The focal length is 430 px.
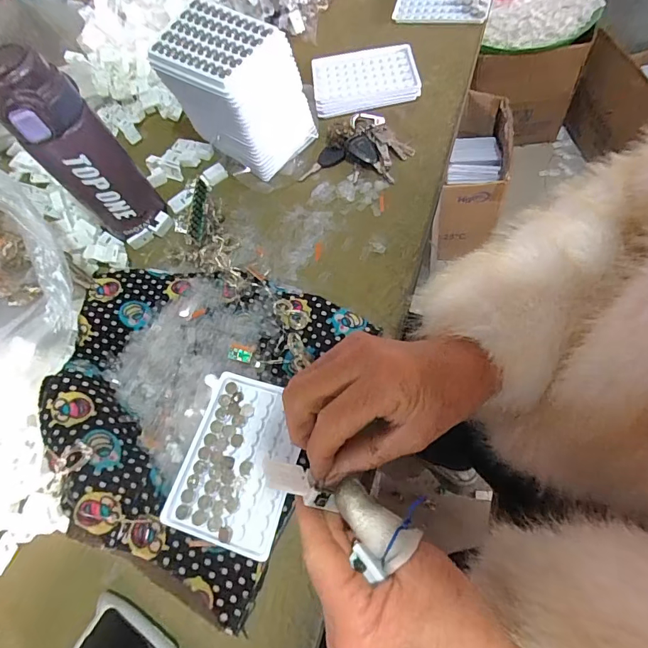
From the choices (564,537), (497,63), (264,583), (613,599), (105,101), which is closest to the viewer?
(613,599)

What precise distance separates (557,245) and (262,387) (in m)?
0.26

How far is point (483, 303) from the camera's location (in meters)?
0.27

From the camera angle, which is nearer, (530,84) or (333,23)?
(333,23)

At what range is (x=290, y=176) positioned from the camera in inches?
20.07

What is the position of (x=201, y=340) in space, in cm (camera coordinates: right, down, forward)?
(-12.1, 1.5, 43.1)

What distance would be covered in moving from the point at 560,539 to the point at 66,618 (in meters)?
0.38

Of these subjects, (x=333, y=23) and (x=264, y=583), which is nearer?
(x=264, y=583)

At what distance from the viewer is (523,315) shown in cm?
26.2

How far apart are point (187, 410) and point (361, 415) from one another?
0.22 m

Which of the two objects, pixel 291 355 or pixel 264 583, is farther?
pixel 291 355

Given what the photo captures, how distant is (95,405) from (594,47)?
128.9 cm

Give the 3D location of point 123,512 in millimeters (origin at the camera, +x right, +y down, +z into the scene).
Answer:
(-160, 150, 355)

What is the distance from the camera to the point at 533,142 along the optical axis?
1.27 m

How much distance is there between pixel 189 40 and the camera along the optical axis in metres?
0.44

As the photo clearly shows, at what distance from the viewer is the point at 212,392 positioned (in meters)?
0.40

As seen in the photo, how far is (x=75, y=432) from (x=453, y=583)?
31.4cm

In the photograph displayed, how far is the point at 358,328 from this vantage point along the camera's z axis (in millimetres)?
406

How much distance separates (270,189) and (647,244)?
0.37 m

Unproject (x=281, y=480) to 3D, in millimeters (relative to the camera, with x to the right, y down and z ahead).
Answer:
(-23, 87, 245)

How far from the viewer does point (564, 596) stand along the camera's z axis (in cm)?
20.1

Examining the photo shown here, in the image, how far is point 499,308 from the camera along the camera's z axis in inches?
10.45

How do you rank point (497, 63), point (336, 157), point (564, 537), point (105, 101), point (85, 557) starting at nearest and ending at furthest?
point (564, 537) < point (85, 557) < point (336, 157) < point (105, 101) < point (497, 63)
